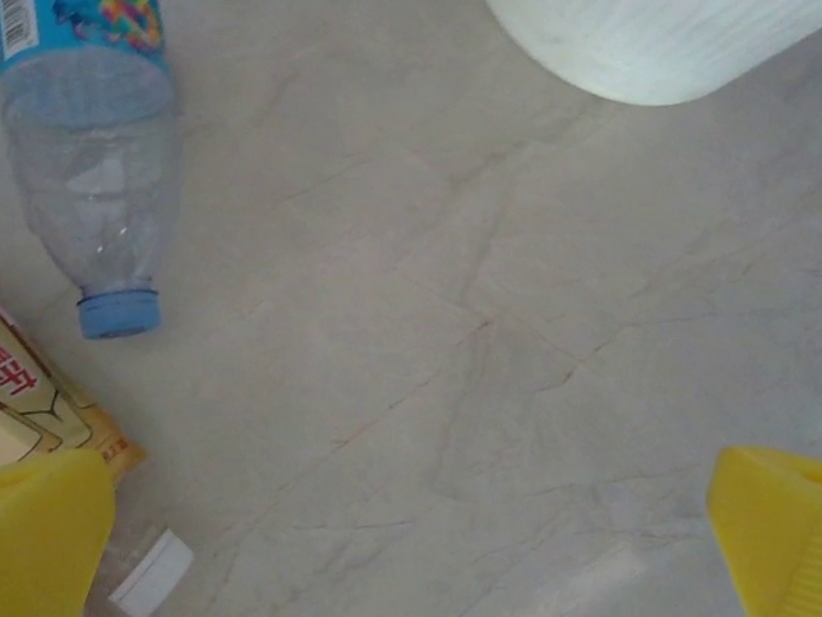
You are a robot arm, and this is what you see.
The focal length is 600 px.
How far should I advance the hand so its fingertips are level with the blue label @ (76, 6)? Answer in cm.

19.9cm.

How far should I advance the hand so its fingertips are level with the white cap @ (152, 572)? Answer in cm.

8.3cm.

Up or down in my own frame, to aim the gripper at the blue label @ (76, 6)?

Move up.

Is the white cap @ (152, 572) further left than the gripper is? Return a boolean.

True

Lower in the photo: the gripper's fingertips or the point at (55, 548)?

The point at (55, 548) is lower in the photo.

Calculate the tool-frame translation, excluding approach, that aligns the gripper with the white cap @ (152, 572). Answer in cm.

You'd move 9.8cm left and 13.8cm down.

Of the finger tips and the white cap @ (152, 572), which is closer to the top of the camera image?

The finger tips are nearer the top of the camera image than the white cap @ (152, 572).

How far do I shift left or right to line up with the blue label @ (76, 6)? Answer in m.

Roughly 0.137m left for the blue label @ (76, 6).

